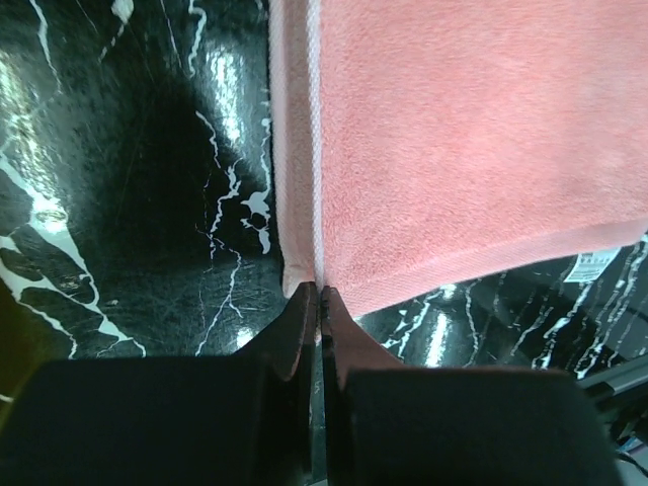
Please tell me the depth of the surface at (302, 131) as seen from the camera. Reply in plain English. Maybe 13.7 cm.
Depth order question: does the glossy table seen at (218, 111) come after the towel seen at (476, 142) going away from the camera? no
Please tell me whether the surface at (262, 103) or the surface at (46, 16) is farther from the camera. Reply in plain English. The surface at (262, 103) is more distant.
